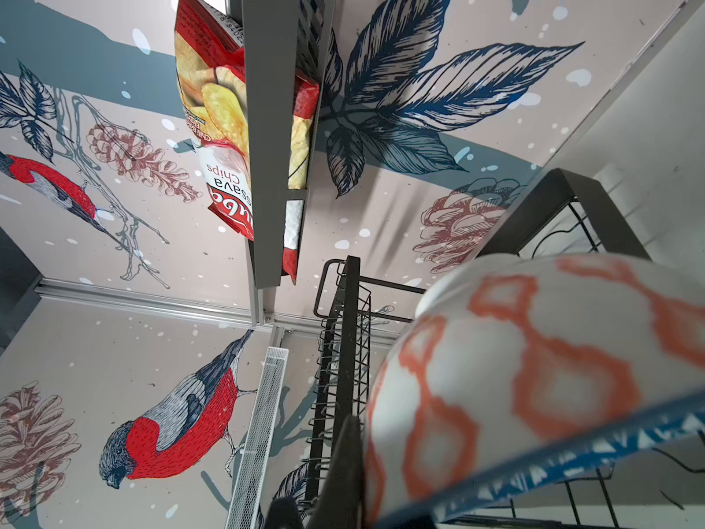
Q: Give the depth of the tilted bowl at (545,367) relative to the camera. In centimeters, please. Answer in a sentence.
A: Along the camera's viewing axis, the tilted bowl at (545,367) is 5.0 cm out.
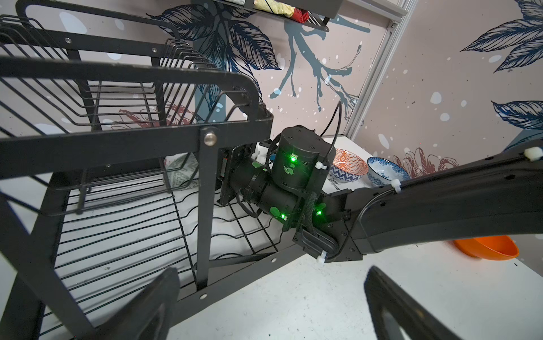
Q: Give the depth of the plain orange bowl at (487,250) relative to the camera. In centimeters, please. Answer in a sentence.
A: Along the camera's viewing axis, the plain orange bowl at (487,250) is 38.0 cm out.
